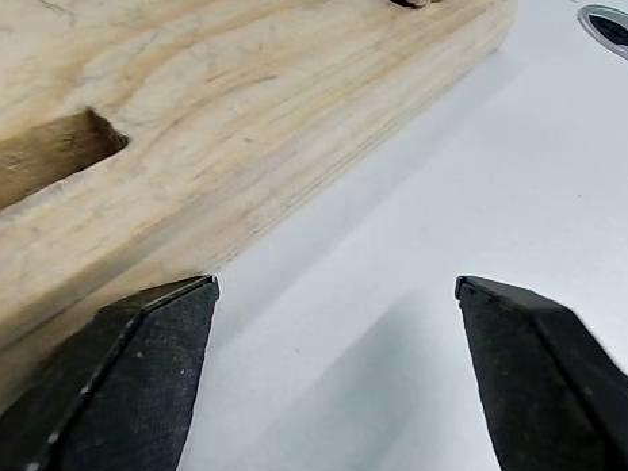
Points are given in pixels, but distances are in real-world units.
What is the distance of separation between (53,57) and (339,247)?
0.083m

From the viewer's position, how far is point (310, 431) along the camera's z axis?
0.321 ft

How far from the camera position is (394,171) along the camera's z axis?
15.0 cm

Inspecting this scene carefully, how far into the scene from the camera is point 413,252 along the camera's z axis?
13.0cm

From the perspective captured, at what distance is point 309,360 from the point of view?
0.107 metres

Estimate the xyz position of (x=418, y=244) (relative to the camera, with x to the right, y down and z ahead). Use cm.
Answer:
(3.4, 0.3, 13.2)

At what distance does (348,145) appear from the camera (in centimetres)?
12.7

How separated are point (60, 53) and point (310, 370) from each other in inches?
3.66

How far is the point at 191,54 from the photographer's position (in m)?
0.105

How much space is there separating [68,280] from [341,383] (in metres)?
0.066

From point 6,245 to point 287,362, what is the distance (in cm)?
6.4

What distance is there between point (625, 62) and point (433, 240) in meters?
0.179

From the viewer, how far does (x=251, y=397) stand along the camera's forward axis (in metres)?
0.101

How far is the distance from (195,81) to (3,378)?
0.235 feet

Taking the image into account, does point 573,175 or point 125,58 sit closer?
point 125,58

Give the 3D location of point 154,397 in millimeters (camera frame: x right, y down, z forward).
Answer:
(-27, 28, 71)

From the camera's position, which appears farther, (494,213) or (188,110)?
(494,213)

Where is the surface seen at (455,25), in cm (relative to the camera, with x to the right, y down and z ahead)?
(4.9, -7.3, 14.6)

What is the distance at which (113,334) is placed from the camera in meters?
0.065

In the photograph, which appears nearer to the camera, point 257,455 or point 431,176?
point 257,455

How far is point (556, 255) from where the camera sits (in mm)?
137
